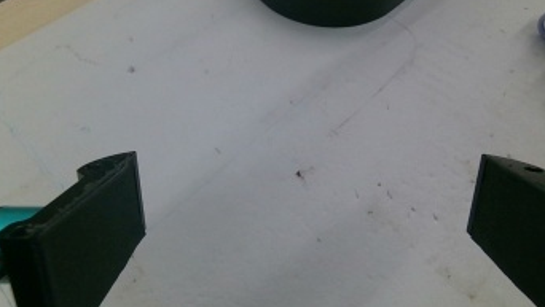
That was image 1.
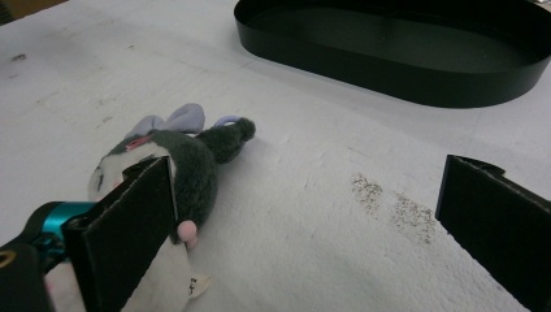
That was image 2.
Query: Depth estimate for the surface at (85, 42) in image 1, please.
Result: 27.9 centimetres
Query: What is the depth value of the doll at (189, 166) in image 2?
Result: 13.5 centimetres
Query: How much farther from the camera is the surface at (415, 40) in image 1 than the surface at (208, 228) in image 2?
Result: 13.1 centimetres
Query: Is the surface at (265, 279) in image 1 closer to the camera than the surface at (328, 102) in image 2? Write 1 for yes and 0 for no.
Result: 1
